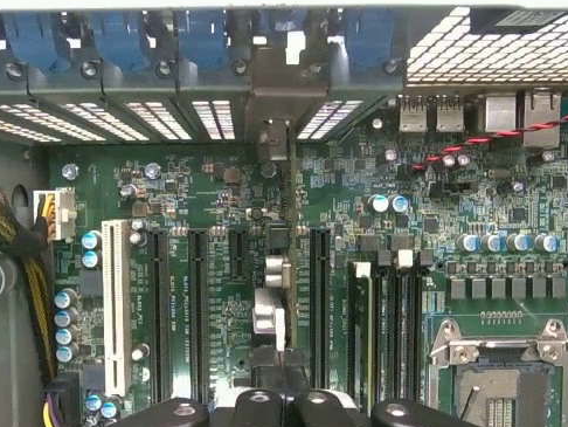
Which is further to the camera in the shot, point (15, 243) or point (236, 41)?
point (15, 243)

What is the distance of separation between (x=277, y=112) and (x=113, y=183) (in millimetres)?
116

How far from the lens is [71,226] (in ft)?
0.725

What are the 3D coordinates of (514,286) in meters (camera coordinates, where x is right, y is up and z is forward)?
(0.116, -0.037, 0.237)

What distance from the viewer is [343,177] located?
9.33 inches

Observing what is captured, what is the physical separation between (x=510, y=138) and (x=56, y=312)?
0.234m

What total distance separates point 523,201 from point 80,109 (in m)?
0.215

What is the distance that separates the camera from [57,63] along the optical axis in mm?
114

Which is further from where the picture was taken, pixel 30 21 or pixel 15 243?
pixel 15 243

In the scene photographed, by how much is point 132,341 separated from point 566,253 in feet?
0.749

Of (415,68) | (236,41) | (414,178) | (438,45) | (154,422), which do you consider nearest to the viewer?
(154,422)

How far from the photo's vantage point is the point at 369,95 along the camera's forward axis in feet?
0.447

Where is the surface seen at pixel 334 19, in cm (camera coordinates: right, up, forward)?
(1.3, 5.0, 12.1)

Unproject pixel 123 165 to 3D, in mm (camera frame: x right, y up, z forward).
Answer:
(-81, 24, 227)

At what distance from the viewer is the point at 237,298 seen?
0.233 metres

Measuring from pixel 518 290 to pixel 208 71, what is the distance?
195 millimetres

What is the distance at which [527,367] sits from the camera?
24.5 centimetres

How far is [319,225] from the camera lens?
0.236 meters

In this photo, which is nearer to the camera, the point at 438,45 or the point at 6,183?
the point at 438,45

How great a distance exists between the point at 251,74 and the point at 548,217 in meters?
0.193

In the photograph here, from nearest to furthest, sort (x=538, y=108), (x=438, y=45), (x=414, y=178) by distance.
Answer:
(x=438, y=45), (x=538, y=108), (x=414, y=178)

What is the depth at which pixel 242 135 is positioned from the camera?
206mm

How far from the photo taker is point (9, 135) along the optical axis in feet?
0.594
